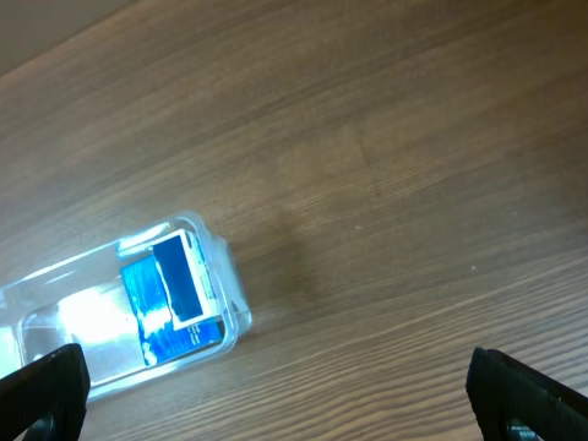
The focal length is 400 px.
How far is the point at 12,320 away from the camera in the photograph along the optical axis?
49.0 centimetres

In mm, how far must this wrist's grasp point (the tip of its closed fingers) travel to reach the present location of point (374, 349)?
334

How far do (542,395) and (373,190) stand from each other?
14.40 inches

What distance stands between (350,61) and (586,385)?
15.76 inches

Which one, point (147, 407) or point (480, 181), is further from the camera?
point (147, 407)

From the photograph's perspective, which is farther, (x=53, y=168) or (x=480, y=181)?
(x=53, y=168)

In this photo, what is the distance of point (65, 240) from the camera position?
493 millimetres

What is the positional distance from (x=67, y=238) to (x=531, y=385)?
0.53 metres

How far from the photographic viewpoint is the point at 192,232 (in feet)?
1.16

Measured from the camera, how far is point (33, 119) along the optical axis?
0.53 m

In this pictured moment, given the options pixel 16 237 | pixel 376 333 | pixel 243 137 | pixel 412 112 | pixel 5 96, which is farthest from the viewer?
pixel 5 96

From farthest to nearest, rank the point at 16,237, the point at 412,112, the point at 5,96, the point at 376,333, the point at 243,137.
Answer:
the point at 5,96, the point at 16,237, the point at 243,137, the point at 412,112, the point at 376,333

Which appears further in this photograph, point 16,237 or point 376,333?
point 16,237

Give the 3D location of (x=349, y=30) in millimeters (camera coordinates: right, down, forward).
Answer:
(65, -223, 464)

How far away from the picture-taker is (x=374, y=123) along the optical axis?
0.44 metres

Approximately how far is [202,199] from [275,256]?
111 millimetres

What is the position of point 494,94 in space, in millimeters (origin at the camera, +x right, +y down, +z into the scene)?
(212, -133, 420)

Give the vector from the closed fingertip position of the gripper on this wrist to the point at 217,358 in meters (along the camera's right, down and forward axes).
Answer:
(-0.082, 0.116, 0.338)

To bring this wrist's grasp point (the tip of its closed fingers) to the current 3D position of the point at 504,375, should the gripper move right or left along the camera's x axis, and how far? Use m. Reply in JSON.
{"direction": "right", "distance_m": 0.045}

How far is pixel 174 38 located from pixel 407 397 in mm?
502

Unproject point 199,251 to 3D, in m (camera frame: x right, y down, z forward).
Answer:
(-0.083, 0.027, 0.346)

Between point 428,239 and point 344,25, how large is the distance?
0.27 m

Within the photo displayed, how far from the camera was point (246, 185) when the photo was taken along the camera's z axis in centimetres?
45.8

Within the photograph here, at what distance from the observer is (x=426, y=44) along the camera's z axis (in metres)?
0.44

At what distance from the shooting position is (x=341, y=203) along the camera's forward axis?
43.3cm

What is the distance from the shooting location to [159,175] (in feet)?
1.58

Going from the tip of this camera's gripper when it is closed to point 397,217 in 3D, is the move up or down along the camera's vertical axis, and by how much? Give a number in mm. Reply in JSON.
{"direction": "up", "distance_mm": 38}
